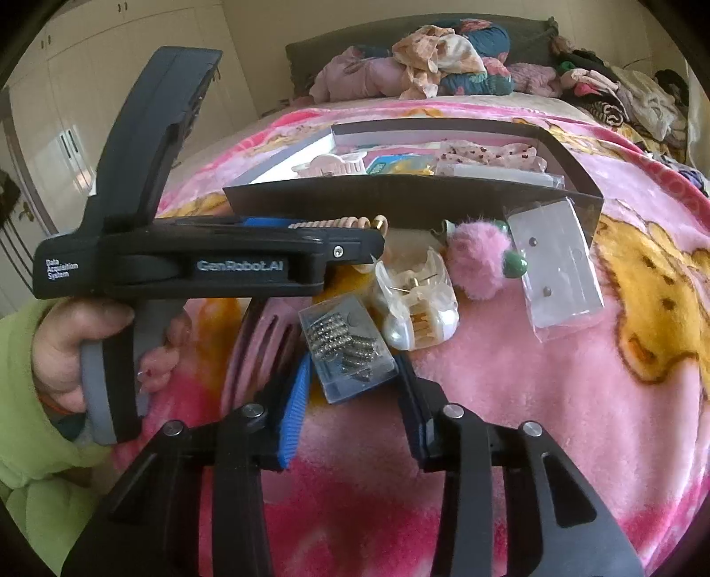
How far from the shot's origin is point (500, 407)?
9.1 centimetres

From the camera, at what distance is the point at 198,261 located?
7.8cm

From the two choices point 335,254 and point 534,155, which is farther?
point 534,155

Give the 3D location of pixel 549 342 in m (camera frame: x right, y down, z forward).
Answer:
(0.091, 0.023, 0.101)

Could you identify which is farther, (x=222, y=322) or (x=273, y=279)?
(x=222, y=322)

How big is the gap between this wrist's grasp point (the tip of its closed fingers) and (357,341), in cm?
2.0

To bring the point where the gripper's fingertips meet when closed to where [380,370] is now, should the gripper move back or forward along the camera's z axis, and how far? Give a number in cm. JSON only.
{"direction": "back", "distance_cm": 2.2}

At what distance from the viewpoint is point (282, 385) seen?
9.4 centimetres

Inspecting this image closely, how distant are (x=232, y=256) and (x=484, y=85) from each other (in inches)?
49.49

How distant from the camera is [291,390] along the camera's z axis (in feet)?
0.292

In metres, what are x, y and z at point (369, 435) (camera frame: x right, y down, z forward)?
(0.007, 0.058, 0.099)

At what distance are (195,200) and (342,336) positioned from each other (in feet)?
1.247

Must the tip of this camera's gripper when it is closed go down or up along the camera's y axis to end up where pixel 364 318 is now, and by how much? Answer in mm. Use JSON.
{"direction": "up", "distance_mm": 25}

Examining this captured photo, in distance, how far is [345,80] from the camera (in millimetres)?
1129

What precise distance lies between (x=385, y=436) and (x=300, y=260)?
75mm

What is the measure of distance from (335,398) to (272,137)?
721mm

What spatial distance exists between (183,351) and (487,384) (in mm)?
172

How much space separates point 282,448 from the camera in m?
0.065

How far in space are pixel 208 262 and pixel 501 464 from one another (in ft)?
0.367

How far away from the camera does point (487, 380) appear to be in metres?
0.101

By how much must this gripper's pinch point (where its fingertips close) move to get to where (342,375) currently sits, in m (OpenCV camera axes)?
(-0.005, -0.002, -0.020)

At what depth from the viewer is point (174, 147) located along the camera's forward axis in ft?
0.276

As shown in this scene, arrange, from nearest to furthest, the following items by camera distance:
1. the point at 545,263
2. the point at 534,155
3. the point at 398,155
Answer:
the point at 545,263 < the point at 534,155 < the point at 398,155

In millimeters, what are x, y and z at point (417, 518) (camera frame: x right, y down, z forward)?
(23, 81, 70)

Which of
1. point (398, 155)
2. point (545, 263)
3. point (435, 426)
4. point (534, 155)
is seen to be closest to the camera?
point (435, 426)

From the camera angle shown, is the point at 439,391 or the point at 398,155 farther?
the point at 398,155

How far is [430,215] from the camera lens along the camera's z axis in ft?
0.537
